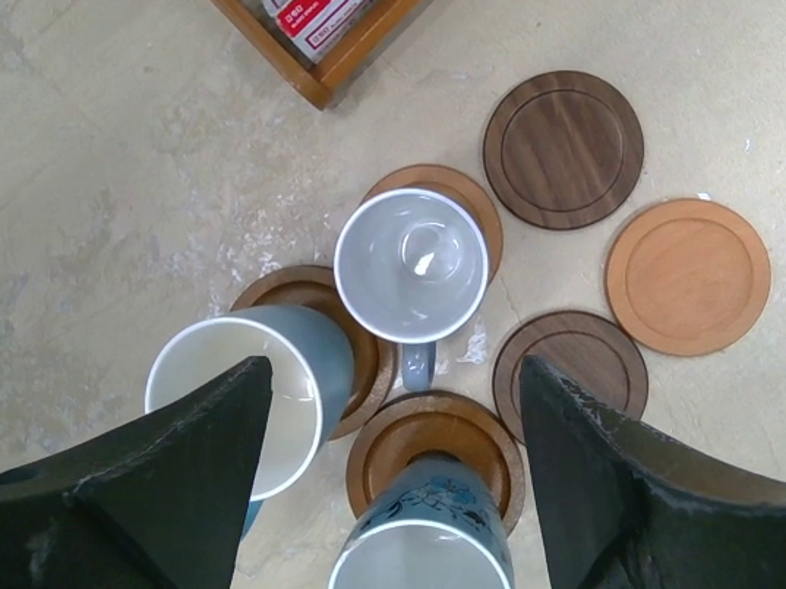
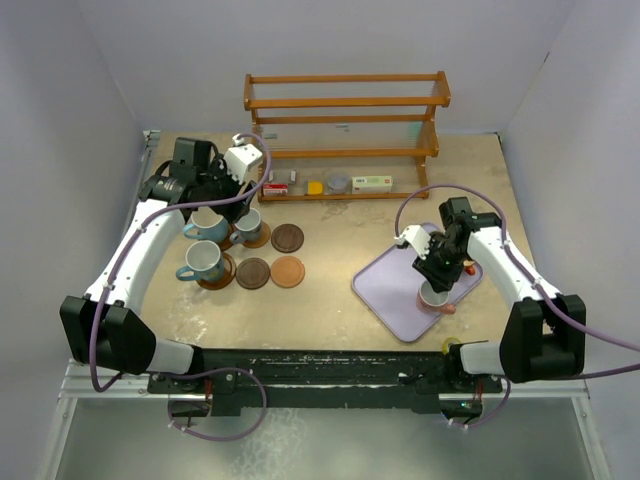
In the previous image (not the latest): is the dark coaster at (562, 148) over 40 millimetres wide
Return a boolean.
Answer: True
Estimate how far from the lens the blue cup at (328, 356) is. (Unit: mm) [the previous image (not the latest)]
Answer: 276 millimetres
